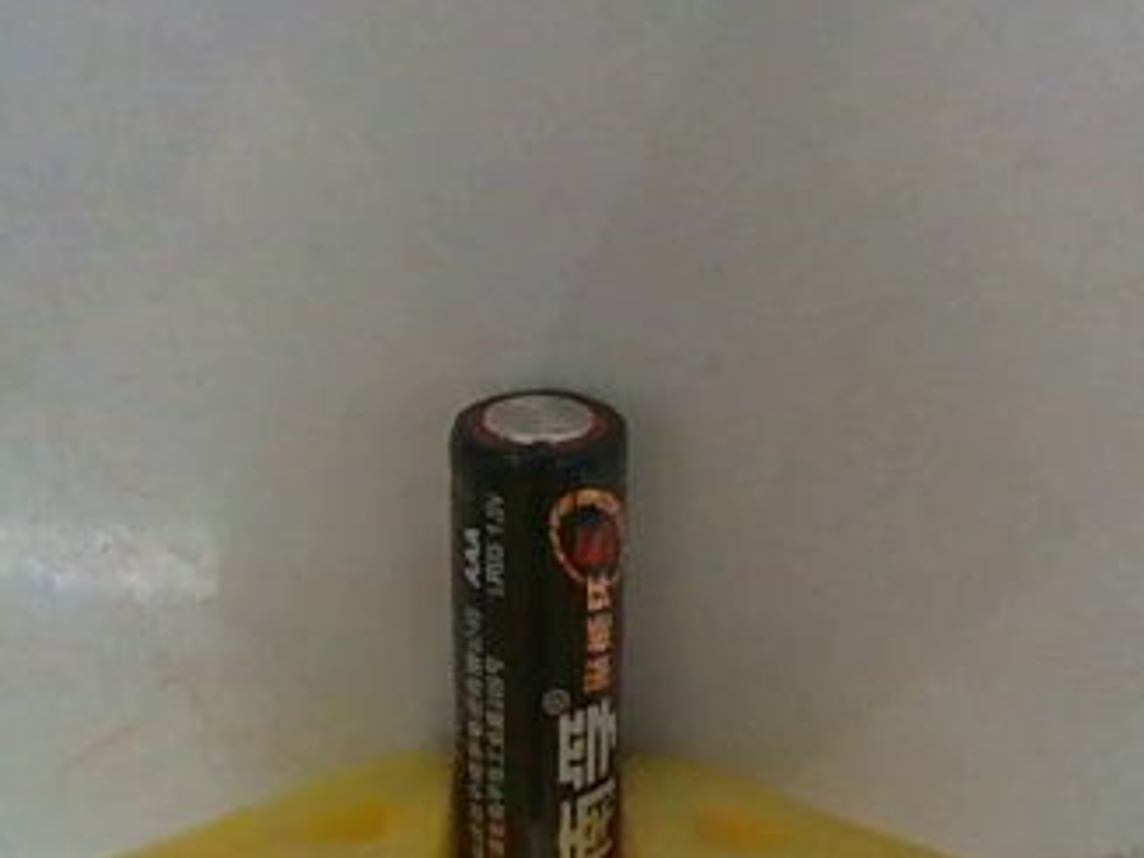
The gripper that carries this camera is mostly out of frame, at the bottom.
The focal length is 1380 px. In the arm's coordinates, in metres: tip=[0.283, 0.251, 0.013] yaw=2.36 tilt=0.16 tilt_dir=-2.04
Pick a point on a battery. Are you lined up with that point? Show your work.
Battery: at (537, 453)
Where the gripper would land: (544, 821)
Offset right in the picture ≈ 0.000 m
Offset up in the picture ≈ 0.031 m
Picture right, in the arm's axes = (cos(yaw), sin(yaw)) = (cos(2.36), sin(2.36)) = (-0.710, 0.704)
Picture up, in the arm's axes = (-sin(yaw), cos(yaw)) = (-0.704, -0.710)
Move = offset right × picture right + offset up × picture up = 0.000 × (-0.710, 0.704) + 0.031 × (-0.704, -0.710) = (-0.022, -0.022) m
Goal = tip + move = (0.283, 0.251) + (-0.022, -0.022) = (0.261, 0.229) m
Length of the move = √((-0.022)² + (-0.022)²) = 0.031 m
Lined up (within 0.02 m)? 0.031 ≥ 0.02, so no
